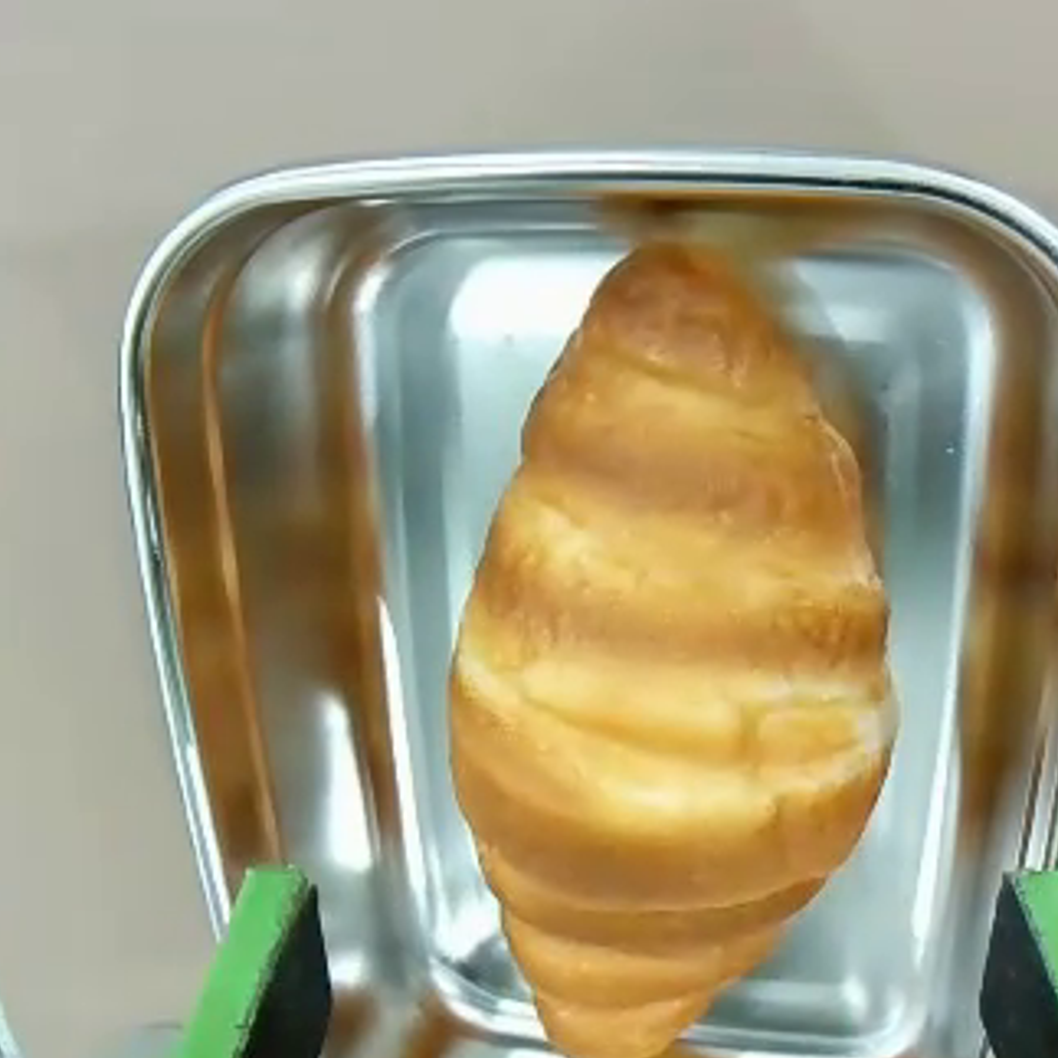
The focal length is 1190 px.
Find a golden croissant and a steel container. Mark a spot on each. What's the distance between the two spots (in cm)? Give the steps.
Golden croissant: pixel (673, 646), depth: about 15.9 cm
Steel container: pixel (185, 745), depth: about 16.4 cm
Difference in the image plane: about 7.3 cm
Depth difference = 16.4 - 15.9 = 0.5 cm
Distance = sqrt(difference in the image plane^2 + depth difference^2) = sqrt(7.3^2 + 0.5^2) = 7.3 cm
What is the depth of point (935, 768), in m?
0.200
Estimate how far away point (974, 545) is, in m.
0.183
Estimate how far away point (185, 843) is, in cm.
24.8
